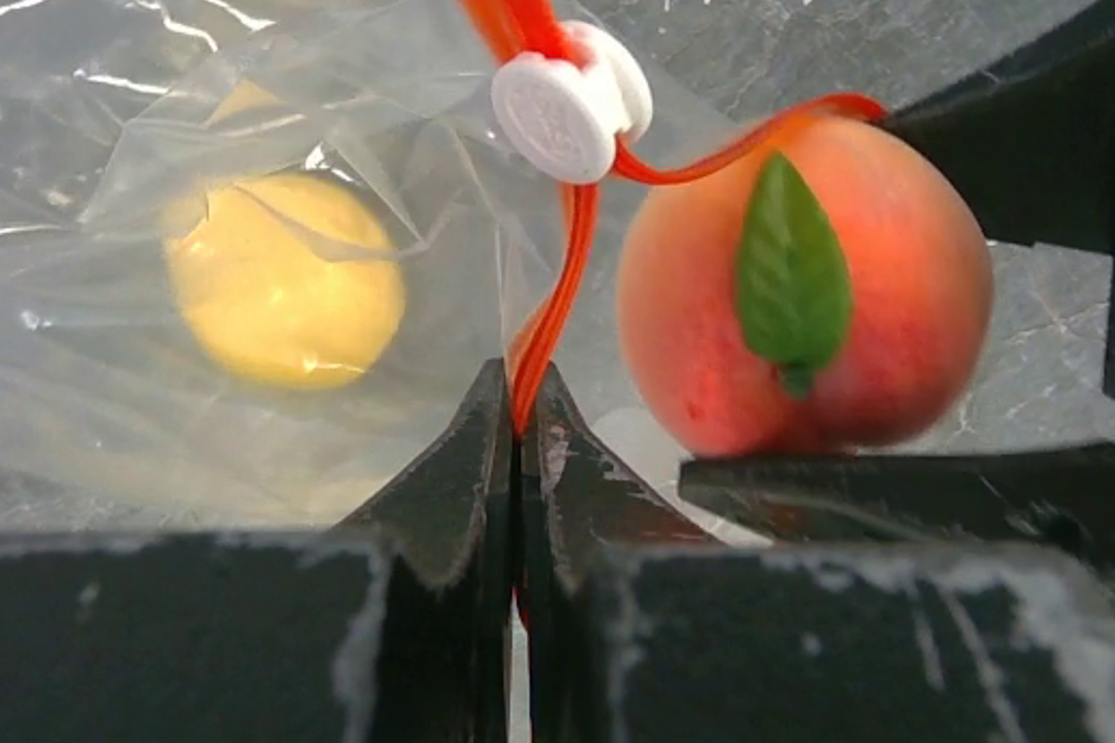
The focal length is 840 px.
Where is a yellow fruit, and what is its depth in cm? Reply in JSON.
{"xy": [283, 313], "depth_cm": 33.8}
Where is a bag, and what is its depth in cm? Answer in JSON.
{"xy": [95, 169], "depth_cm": 35.0}
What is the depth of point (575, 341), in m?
0.371
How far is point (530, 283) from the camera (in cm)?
37.0
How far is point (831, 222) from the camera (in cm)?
14.5
